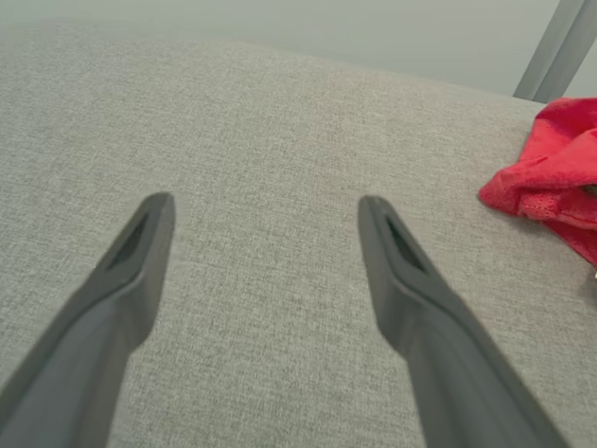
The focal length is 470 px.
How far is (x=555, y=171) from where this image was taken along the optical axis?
26.0 centimetres

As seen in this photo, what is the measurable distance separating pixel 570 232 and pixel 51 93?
0.344m

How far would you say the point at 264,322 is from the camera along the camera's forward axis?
206mm

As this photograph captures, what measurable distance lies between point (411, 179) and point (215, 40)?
0.248 m

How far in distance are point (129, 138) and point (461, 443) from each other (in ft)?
0.861

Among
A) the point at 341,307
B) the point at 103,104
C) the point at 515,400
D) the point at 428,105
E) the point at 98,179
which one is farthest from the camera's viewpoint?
the point at 428,105

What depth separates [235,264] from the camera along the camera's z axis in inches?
8.80

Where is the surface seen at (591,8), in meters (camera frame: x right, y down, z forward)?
(0.406, -0.298, 0.652)

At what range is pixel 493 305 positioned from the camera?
235mm

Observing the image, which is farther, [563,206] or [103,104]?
[103,104]

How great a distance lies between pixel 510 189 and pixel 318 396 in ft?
0.541

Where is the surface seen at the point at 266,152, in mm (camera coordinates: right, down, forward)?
(-21, -45, 289)

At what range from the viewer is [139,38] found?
404 millimetres

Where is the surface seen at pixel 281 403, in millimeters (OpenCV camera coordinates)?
(-7, 69, 185)

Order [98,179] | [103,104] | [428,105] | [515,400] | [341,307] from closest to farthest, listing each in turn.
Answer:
[515,400]
[341,307]
[98,179]
[103,104]
[428,105]

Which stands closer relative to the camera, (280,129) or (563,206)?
(563,206)

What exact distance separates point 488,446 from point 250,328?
0.488ft

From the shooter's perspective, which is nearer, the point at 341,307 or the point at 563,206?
the point at 341,307

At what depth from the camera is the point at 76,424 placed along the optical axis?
0.063 m

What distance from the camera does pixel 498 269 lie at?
0.252 meters

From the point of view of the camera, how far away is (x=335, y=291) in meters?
0.224

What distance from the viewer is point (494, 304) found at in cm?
23.5

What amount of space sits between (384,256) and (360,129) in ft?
0.819
